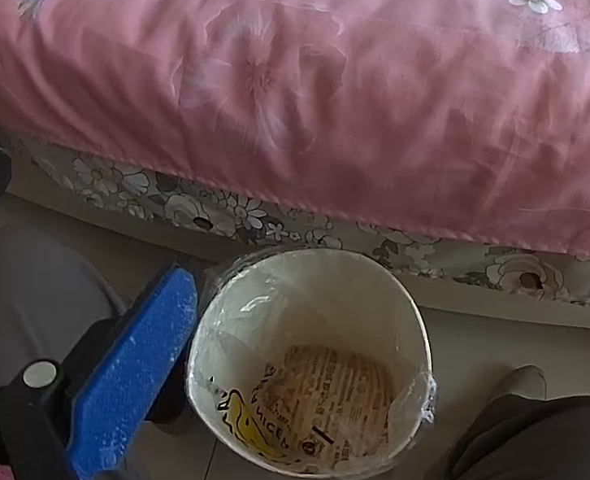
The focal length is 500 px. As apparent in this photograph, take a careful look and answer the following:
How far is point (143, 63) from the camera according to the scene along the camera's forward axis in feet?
1.332

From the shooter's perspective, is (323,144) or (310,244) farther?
(310,244)

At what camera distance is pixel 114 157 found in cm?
49.4

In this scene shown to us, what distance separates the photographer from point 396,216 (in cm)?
41.9

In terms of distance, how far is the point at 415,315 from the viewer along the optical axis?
0.489 meters

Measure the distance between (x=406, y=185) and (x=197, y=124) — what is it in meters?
0.185

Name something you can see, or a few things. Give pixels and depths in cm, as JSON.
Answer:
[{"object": "pink bedspread", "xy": [402, 54], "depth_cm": 35.1}, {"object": "round bin", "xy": [207, 355], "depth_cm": 51.7}]

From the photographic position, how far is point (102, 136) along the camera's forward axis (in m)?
0.479

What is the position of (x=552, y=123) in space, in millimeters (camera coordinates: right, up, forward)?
(187, 81, 323)

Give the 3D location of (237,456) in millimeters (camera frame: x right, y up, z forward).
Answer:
(-96, -324, 695)

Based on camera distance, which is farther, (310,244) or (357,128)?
(310,244)

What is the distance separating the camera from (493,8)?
35.1 cm

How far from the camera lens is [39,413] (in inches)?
2.88

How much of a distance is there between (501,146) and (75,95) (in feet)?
1.299

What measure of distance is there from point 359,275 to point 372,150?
0.679 feet

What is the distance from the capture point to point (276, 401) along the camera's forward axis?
0.694m

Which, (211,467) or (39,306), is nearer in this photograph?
(39,306)

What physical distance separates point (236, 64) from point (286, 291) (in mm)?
283
